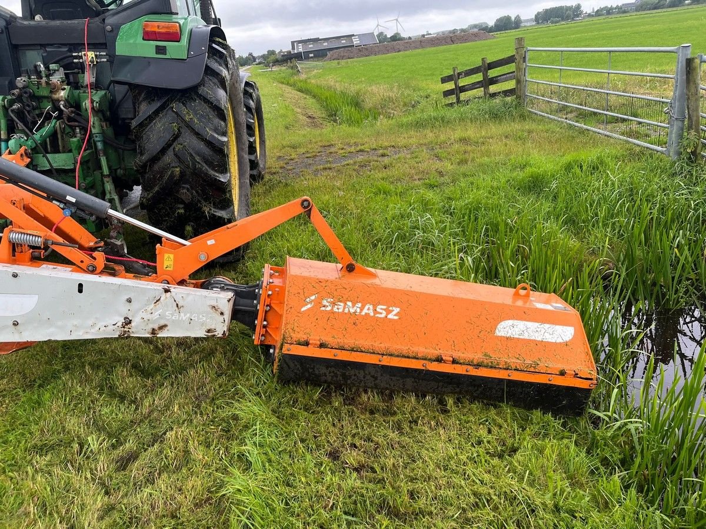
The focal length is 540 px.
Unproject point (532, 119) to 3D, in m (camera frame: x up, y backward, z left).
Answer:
(2.40, -8.88, -2.97)

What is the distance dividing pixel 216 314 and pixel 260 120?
470 cm

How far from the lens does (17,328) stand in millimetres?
2252

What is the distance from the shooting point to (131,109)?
137 inches

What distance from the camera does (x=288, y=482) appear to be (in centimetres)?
205

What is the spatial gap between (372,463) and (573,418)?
98 centimetres

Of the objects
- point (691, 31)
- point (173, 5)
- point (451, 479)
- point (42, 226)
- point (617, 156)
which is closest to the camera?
point (451, 479)

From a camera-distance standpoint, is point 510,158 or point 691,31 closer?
point 510,158

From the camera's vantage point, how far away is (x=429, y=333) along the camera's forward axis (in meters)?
2.37

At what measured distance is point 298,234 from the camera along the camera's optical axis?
13.5 ft

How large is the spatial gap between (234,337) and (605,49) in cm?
587

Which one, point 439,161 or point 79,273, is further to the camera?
point 439,161

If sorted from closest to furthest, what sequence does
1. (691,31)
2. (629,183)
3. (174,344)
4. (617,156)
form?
(174,344) < (629,183) < (617,156) < (691,31)

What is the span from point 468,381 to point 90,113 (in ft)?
8.60

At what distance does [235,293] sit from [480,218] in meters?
2.37

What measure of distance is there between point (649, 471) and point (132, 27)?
136 inches

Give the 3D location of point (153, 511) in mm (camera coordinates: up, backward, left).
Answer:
(-873, -1897, 705)

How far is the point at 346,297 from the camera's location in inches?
94.1

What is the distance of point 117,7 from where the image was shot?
3.57 metres

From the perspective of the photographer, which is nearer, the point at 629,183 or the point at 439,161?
the point at 629,183

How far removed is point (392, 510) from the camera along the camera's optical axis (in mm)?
1959

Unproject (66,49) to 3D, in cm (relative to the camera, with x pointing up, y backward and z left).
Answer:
(145, -362, 193)

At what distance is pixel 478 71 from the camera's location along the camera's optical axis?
456 inches
